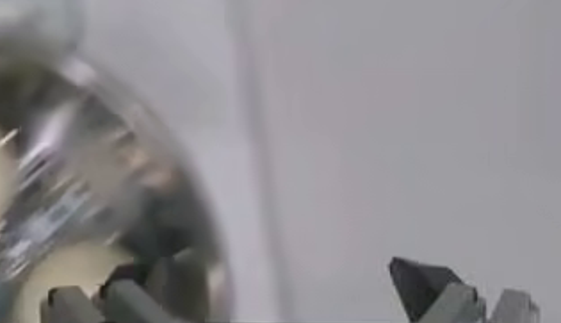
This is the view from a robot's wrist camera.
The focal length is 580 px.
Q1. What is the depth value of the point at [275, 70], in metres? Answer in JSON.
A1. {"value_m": 0.733}

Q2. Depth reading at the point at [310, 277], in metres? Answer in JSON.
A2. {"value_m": 0.618}

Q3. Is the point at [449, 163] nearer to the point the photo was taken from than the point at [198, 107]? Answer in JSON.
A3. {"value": true}

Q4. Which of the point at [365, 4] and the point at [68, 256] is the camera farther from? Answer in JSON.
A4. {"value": "point at [365, 4]"}

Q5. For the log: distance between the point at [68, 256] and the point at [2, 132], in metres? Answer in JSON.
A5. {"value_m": 0.105}

